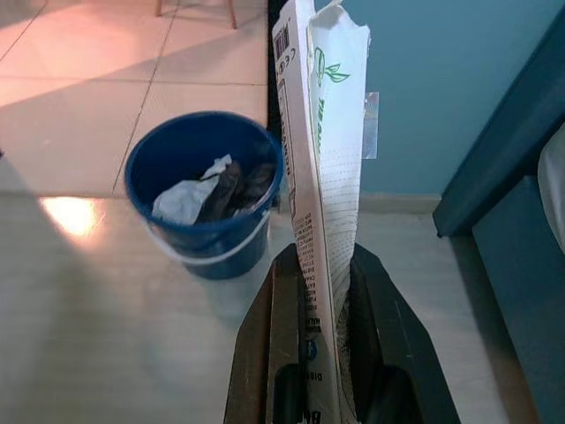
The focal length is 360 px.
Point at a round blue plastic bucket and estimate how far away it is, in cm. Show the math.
Location: (222, 249)
Opposite edges: (124, 174), (269, 207)
Size in the image = √((269 - 124)² + (207 - 174)²) = 149 px
True size ≈ 25.6 cm
Depth = focal length · true size / size in the image = 360 · 25.6 / 149 = 61.9 cm
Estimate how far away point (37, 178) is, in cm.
93.4
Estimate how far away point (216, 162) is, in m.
0.782
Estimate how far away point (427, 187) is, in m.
0.838
